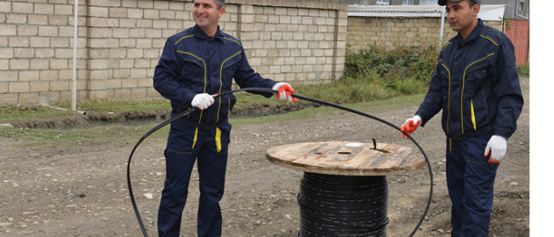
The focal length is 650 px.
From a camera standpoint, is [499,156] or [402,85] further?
[402,85]

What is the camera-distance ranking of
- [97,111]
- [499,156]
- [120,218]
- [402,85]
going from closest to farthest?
[499,156], [120,218], [97,111], [402,85]

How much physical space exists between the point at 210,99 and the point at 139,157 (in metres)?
4.49

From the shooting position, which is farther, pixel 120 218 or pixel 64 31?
pixel 64 31

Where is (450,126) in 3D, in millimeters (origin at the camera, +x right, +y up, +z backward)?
(1159, -52, -4386)

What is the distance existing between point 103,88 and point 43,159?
5.65 meters

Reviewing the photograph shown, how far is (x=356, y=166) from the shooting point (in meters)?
4.14

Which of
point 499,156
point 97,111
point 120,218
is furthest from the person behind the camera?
point 97,111

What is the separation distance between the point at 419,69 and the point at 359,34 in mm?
4100

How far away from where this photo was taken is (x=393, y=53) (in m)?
21.2

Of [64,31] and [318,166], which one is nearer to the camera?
[318,166]

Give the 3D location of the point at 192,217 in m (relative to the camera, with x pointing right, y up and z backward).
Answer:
(-0.78, -0.92, -5.96)

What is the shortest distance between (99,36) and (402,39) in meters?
12.6

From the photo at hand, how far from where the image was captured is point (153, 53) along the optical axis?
14.4 metres

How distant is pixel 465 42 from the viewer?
4.31 m

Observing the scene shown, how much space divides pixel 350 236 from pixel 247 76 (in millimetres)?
1382

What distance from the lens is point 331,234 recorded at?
449 centimetres

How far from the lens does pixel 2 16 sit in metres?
11.9

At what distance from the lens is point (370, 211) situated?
4497 millimetres

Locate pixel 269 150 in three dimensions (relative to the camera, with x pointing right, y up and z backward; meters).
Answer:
(-0.06, -0.23, -4.68)

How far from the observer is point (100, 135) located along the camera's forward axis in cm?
1019

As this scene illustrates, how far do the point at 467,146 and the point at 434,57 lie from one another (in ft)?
54.2

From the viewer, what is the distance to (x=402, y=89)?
58.1 ft
